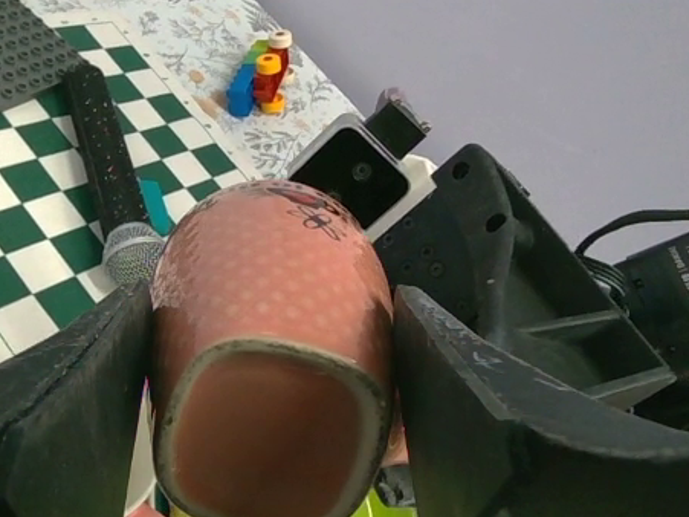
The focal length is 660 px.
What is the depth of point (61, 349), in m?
0.101
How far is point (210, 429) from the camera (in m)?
0.126
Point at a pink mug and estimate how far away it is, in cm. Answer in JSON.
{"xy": [271, 273], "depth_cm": 14.0}
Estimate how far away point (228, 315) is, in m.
0.131
